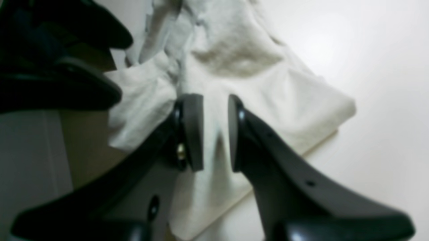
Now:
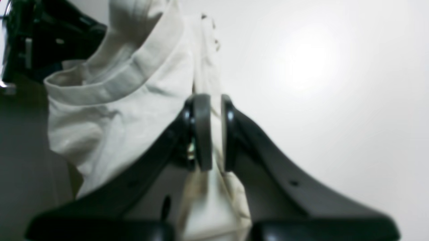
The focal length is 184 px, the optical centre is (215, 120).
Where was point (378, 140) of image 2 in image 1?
out of view
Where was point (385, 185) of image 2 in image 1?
out of view
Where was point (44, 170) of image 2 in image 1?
[42, 165]
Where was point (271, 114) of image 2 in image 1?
[334, 57]
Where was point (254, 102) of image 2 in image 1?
[316, 47]
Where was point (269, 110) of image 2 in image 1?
[332, 53]
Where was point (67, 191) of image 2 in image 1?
[65, 187]
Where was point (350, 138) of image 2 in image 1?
[412, 73]
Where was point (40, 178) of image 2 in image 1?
[38, 174]
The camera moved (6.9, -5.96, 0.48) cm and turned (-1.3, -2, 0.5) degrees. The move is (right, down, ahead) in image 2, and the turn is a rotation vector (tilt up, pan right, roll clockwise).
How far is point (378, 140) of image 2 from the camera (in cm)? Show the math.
In image 1: out of view, so can't triangulate
Depth by eye: about 13.8 cm
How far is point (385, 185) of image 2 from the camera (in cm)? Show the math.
In image 1: out of view, so can't triangulate
Depth by eye: about 13.4 cm
